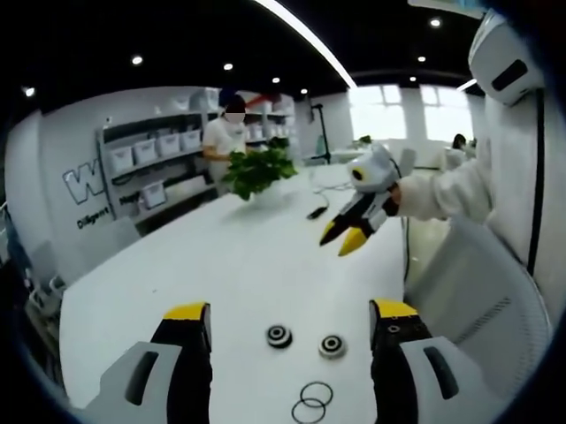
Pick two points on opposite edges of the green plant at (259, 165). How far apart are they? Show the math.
True size ≈ 30.1 cm
Opposite edges: (228, 182), (285, 152)
Apparent size = √((285 − 228)² + (182 − 152)²) = 64 px
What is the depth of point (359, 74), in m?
3.418
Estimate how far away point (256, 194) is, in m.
0.880
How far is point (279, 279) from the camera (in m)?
0.425
